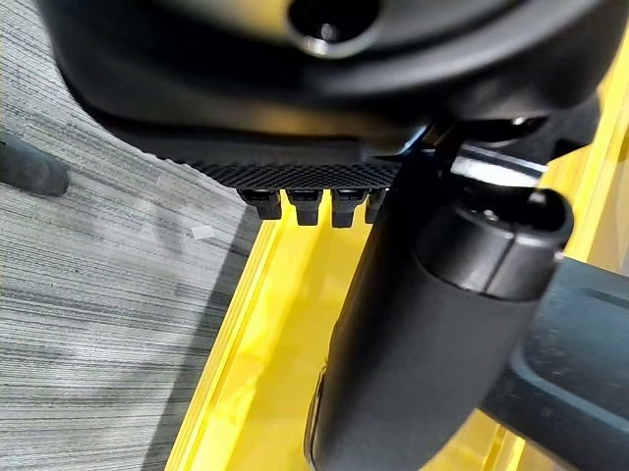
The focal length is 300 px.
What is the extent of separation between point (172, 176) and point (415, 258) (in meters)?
0.603

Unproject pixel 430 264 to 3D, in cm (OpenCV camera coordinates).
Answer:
(2.1, 0.4, 6.1)

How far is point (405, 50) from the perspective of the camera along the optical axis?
0.043m

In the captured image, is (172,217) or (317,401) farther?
(172,217)

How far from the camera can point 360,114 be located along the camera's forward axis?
0.052 m

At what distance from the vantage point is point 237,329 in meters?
0.487

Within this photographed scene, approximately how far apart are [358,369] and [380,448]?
30mm

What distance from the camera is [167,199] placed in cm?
56.1

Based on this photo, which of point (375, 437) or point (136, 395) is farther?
point (136, 395)

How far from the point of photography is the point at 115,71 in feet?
0.150

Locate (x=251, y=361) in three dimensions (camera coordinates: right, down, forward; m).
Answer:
(-0.138, 0.198, 0.513)

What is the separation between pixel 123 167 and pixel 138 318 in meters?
0.284

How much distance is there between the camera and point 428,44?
42mm

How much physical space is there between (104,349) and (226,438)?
0.919 ft

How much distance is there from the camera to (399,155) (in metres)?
0.072

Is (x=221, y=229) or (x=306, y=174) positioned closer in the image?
(x=306, y=174)

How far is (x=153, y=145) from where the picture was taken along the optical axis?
0.061 metres

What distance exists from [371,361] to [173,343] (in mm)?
676

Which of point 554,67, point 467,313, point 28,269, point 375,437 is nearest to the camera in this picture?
point 554,67

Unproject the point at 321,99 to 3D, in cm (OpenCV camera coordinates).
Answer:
(-0.1, -2.5, 4.9)

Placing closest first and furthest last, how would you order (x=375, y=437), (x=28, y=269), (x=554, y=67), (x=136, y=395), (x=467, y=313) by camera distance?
(x=554, y=67) < (x=467, y=313) < (x=375, y=437) < (x=28, y=269) < (x=136, y=395)

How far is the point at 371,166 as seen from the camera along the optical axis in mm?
84

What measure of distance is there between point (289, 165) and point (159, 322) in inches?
25.38
